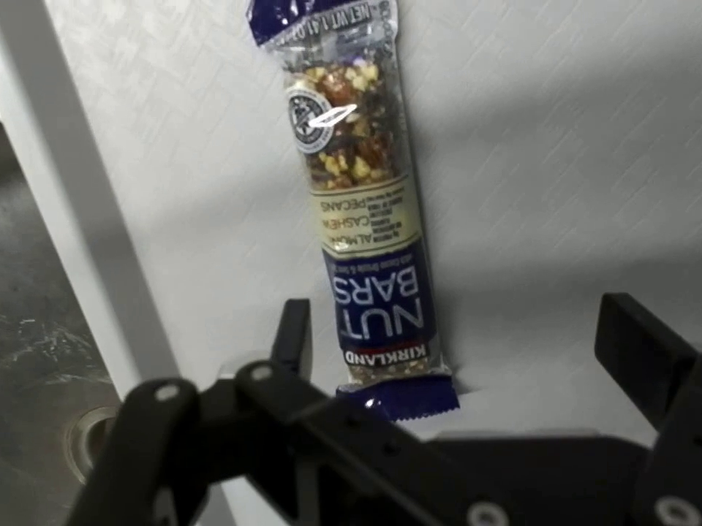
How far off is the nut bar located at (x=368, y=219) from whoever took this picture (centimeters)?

around 17.3 centimeters

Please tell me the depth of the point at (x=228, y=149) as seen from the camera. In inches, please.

around 7.4 inches

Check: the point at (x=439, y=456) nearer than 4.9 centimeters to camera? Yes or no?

no

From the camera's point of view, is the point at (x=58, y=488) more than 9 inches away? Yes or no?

yes

